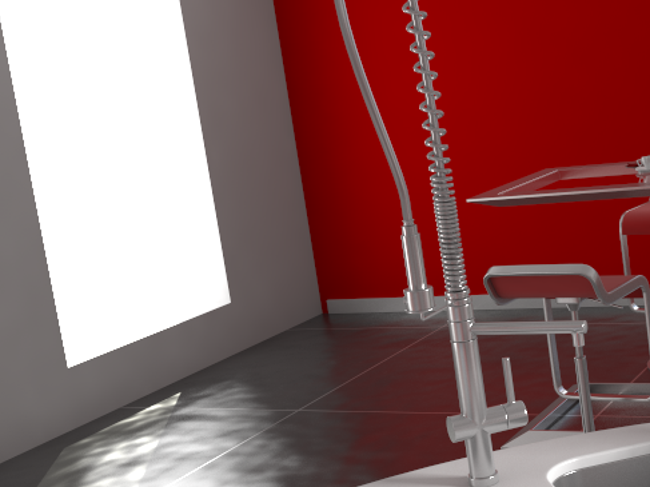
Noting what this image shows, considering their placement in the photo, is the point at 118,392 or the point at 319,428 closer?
the point at 319,428

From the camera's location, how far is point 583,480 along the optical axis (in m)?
1.89

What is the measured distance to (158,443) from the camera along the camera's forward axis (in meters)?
5.49

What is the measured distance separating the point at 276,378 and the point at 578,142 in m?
2.14

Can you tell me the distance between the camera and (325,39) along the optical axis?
7380 mm

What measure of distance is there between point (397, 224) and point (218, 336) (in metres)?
1.32

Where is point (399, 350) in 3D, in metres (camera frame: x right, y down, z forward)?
(0.41, 0.58, 6.48)

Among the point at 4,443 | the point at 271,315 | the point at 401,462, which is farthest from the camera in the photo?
the point at 271,315

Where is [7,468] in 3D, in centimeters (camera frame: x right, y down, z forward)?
(-141, 101, 550)

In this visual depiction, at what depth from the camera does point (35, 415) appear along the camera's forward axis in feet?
19.0

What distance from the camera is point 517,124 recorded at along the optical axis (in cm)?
679

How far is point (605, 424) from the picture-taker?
4678mm

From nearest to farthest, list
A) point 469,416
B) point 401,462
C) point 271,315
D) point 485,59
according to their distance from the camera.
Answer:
point 469,416, point 401,462, point 485,59, point 271,315

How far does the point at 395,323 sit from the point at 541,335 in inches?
44.9

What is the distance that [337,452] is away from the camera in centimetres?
492

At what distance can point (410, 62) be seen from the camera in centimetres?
709

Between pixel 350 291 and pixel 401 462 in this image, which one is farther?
pixel 350 291

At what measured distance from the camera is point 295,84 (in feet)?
24.8

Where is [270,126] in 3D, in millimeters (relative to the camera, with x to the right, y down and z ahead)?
(-334, -730, 7445)

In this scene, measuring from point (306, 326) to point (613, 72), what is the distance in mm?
2493

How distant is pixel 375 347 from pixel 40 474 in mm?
2036

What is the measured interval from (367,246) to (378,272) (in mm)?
182

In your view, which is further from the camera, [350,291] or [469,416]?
[350,291]
